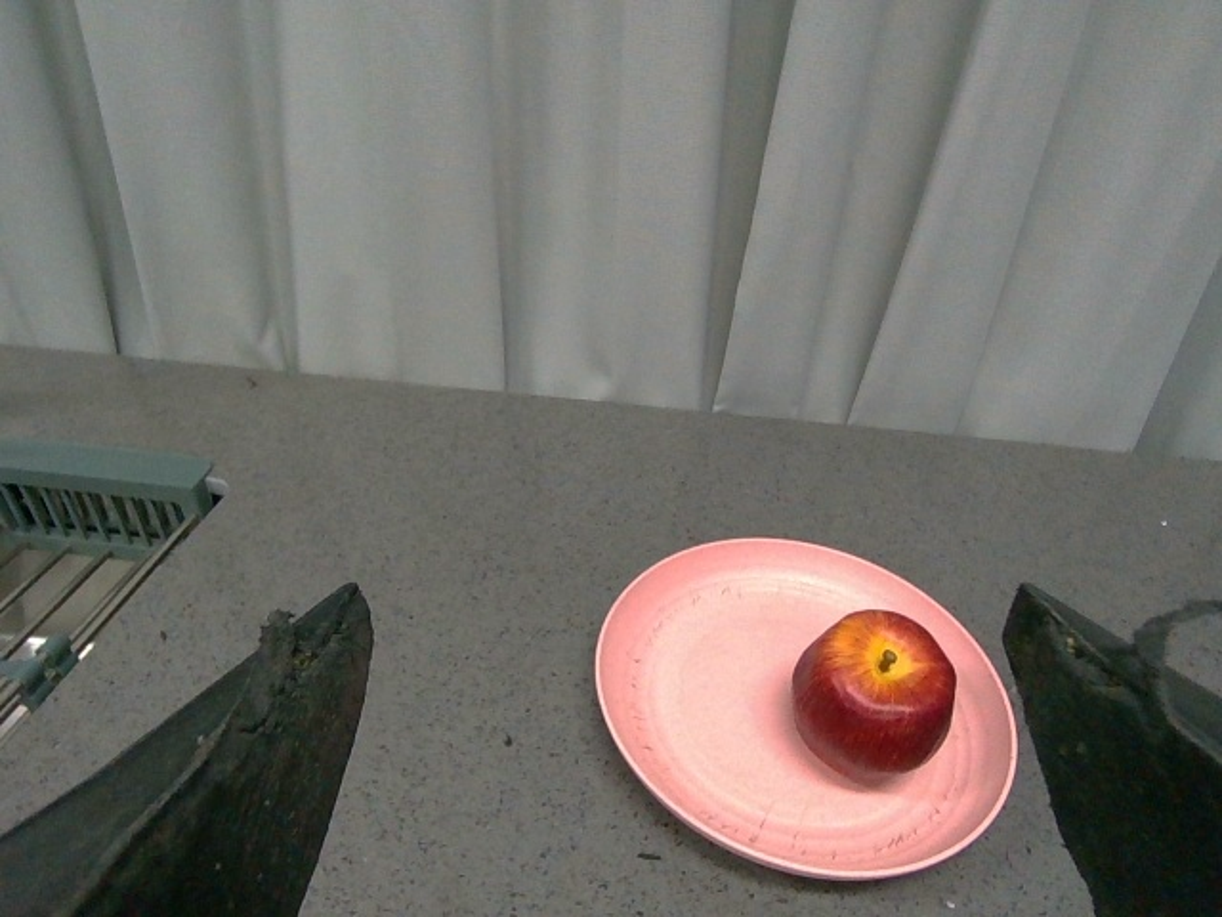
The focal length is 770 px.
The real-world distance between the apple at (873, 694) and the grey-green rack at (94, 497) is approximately 0.609 meters.
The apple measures 0.083 meters across.
